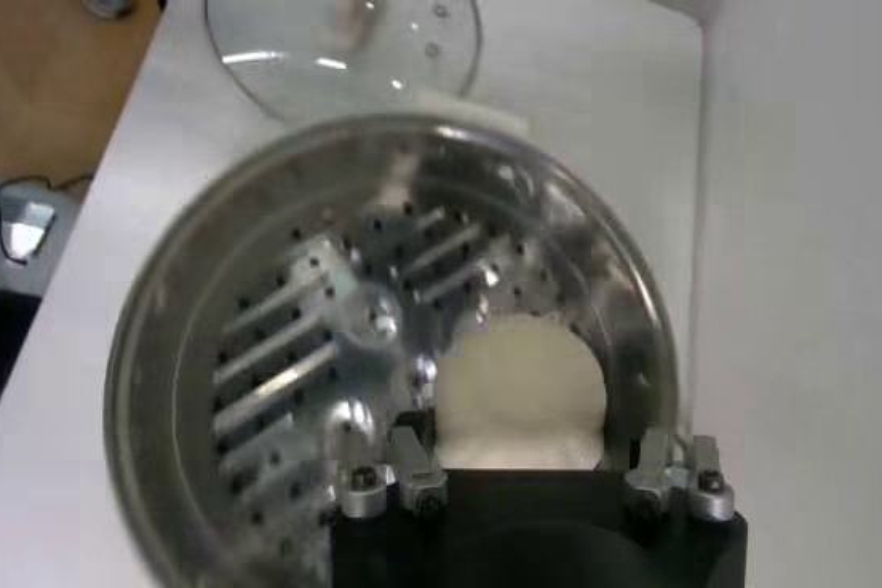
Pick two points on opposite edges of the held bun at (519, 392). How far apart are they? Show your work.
Physical span ≈ 7.3 cm
Edges: (438, 392), (606, 392)
Span in the image = 606 - 438 = 168 px
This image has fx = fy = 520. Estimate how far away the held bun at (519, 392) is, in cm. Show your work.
Distance from the camera = focal length * physical span / span in the image = 520 * 7.3 / 168 = 22.6 cm
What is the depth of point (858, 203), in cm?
40.5
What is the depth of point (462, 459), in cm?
21.5
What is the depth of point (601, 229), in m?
0.322
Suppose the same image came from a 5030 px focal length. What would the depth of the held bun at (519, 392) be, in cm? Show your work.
Distance from the camera = focal length * physical span / span in the image = 5030 * 7.3 / 168 = 218.6 cm
